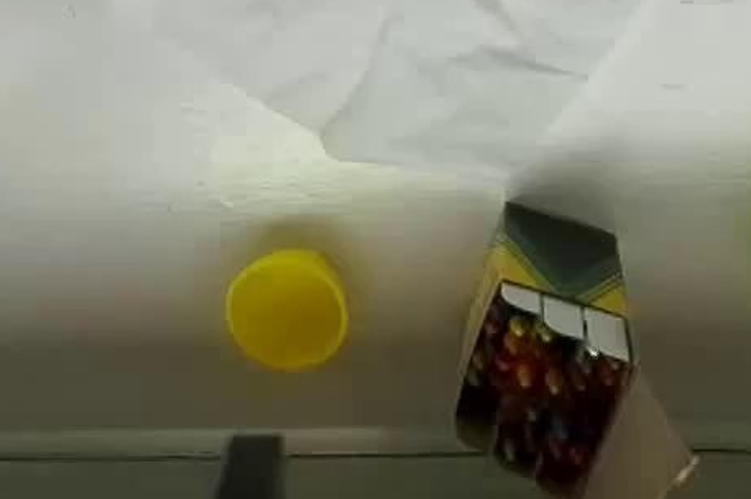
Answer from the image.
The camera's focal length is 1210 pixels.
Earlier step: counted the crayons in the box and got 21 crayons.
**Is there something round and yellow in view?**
Yes, there is a round yellow object in view.

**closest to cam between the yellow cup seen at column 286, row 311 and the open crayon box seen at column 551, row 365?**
the open crayon box

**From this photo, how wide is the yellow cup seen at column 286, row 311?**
I'd say 6.1 centimetres.

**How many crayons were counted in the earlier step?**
21 crayons

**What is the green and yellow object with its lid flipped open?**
A box of crayons

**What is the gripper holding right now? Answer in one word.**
Nothing

